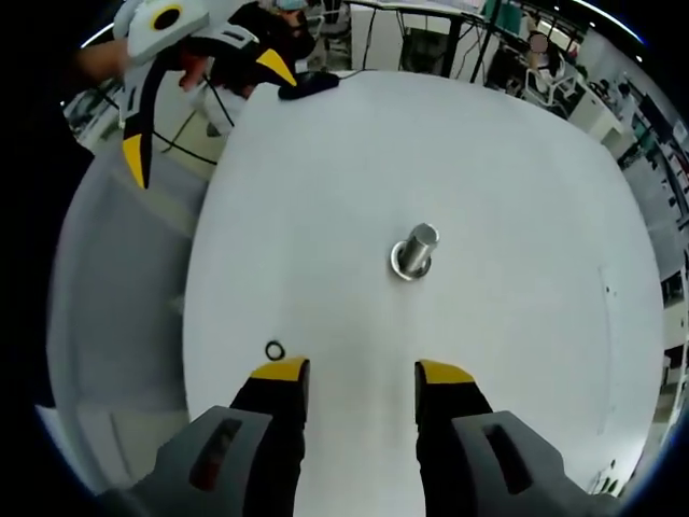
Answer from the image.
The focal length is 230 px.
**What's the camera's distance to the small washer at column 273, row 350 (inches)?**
7.1

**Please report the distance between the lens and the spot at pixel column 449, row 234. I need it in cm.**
21.3

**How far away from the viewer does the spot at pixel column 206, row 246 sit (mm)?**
214

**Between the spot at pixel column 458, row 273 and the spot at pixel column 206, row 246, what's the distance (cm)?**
26.2

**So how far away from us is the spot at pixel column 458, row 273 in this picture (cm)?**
20.0

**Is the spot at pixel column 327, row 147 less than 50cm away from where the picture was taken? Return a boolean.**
True

